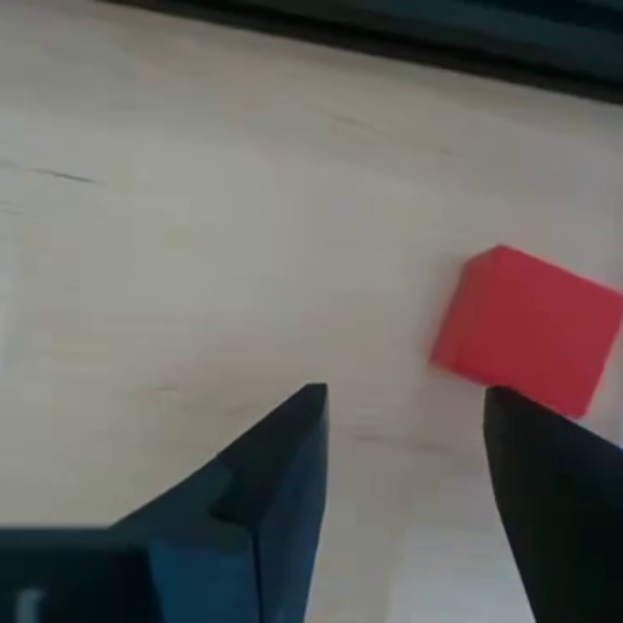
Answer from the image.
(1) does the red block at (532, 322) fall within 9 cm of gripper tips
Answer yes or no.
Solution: yes
